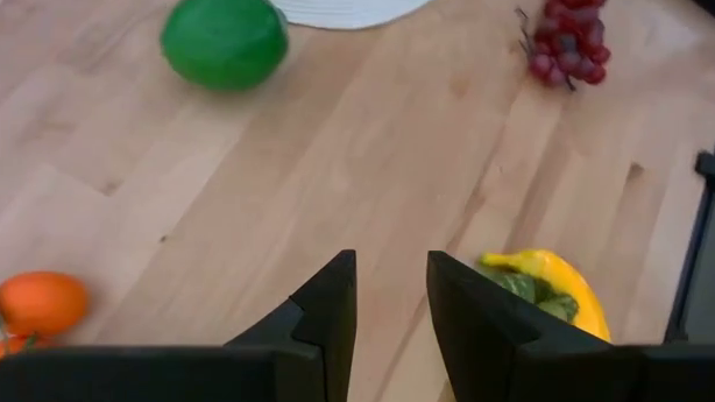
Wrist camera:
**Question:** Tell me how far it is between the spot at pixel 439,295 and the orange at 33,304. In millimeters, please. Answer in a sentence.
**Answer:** In the real scene, the spot at pixel 439,295 and the orange at 33,304 are separated by 229 millimetres, point to point.

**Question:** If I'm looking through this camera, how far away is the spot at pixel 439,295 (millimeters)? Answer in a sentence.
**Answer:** The spot at pixel 439,295 appears at a camera distance of 92 millimetres.

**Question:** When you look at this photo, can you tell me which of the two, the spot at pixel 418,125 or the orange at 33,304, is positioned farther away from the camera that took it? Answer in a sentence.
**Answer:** In this photo, of the spot at pixel 418,125 and the orange at 33,304, the more distant one is the spot at pixel 418,125.

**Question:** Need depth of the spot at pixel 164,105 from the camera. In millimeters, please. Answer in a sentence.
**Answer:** The photo places the spot at pixel 164,105 at a depth of 278 millimetres.

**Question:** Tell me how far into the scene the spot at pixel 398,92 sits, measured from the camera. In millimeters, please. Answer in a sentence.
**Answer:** In camera coordinates, the spot at pixel 398,92 has a depth of 329 millimetres.

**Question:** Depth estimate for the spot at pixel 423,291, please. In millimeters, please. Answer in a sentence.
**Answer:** The estimated depth of the spot at pixel 423,291 from the camera is 300 millimetres.

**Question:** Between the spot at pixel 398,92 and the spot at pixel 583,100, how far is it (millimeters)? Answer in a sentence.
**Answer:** The segment joining the spot at pixel 583,100 and the spot at pixel 398,92 has a length of 201 millimetres.

